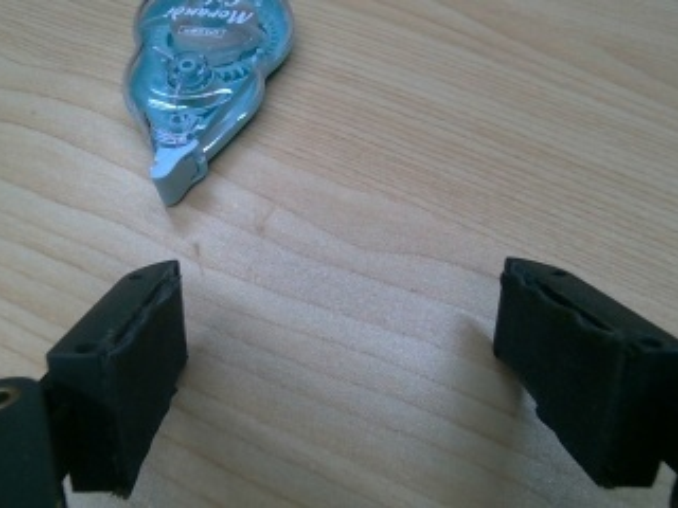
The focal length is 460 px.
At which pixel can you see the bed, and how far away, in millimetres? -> I can't answer that: there isn't a bed in the photo.
Nearer to camera: the spot at pixel (18, 354), or the spot at pixel (331, 159)? Answer in a sentence. -> The spot at pixel (18, 354) is closer.
Nearer to camera: the spot at pixel (225, 485), or the spot at pixel (172, 142)? Tell me briefly. -> The spot at pixel (225, 485), it seems.
Find the tape dispenser. Give the pixel, then the depth in millimetres. -> (204, 56), 132 mm
